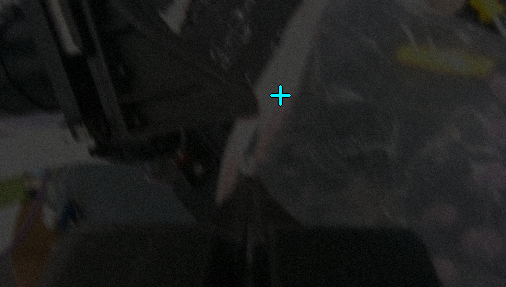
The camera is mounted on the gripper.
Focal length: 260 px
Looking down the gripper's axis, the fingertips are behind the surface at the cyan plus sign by 2.9cm.
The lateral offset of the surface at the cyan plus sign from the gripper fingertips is 1.7cm right.
